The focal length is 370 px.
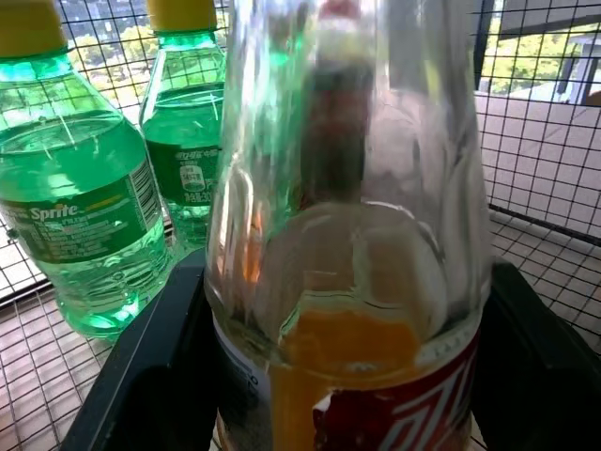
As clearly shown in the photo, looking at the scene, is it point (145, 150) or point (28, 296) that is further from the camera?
point (28, 296)

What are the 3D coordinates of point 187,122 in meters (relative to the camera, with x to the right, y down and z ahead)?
(-0.049, -0.046, 0.159)

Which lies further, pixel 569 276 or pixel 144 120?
pixel 569 276

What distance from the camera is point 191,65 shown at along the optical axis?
0.159 metres

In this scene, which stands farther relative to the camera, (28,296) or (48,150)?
(28,296)

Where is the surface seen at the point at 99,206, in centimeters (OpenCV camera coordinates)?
(-7.8, -0.9, 14.2)

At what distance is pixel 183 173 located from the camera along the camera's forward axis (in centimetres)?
16.7

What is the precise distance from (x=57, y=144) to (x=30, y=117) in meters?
0.012

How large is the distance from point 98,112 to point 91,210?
1.49 inches

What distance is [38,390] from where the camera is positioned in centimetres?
18.6

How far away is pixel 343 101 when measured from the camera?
0.063m

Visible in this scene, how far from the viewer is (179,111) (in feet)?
0.521

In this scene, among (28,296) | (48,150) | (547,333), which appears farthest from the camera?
(28,296)

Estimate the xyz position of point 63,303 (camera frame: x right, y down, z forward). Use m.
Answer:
(-0.114, 0.036, 0.175)

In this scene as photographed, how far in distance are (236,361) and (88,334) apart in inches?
6.00

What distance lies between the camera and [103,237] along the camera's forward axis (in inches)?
5.81

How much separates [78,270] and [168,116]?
0.074m

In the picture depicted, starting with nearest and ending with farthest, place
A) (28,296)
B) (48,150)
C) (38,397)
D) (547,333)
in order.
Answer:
(547,333) → (48,150) → (38,397) → (28,296)

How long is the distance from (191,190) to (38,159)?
6.0cm

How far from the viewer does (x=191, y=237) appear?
7.42 inches

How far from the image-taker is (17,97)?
0.127m

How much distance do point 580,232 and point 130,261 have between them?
0.296 meters

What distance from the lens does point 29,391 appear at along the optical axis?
0.186 m
